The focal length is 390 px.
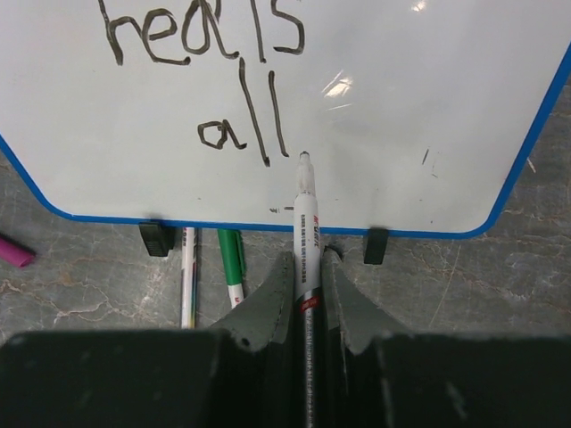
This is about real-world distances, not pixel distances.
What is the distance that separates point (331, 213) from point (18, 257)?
23.3 centimetres

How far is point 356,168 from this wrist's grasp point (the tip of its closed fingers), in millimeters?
88

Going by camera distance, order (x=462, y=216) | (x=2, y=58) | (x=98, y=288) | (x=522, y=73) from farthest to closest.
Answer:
(x=98, y=288) → (x=462, y=216) → (x=2, y=58) → (x=522, y=73)

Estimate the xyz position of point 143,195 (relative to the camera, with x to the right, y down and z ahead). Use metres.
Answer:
(-0.091, -0.012, 0.254)

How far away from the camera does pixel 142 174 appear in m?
0.240

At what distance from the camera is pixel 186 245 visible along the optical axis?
285 millimetres

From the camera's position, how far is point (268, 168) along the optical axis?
0.226m

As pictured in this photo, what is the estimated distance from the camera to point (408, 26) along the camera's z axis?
157 mm

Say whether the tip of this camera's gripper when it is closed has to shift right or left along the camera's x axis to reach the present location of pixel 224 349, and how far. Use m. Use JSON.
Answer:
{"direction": "left", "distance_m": 0.016}

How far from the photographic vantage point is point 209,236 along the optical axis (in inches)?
11.49

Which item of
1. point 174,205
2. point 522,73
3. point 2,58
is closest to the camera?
point 522,73

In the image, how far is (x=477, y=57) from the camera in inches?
6.40

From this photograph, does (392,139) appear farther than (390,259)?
No

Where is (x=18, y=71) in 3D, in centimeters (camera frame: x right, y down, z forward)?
(-12.9, -6.9, 19.5)

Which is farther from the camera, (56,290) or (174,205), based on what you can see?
(56,290)

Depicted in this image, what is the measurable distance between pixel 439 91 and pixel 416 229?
0.102 meters

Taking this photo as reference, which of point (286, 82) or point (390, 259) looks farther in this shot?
point (390, 259)

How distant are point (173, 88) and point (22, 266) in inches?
8.01

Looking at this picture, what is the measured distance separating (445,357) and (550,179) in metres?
0.303

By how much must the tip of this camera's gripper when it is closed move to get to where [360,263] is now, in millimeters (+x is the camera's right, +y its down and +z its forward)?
(46, 19, 134)

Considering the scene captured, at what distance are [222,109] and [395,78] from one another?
87 millimetres

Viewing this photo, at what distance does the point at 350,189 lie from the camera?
9.11 inches

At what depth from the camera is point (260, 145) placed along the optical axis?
0.700 ft

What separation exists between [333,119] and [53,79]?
0.456 ft

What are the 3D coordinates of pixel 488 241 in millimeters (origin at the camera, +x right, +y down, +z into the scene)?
(151, 20, 274)

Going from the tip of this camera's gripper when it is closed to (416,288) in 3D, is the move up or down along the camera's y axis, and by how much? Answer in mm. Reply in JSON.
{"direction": "down", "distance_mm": 38}

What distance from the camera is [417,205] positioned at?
9.24 inches
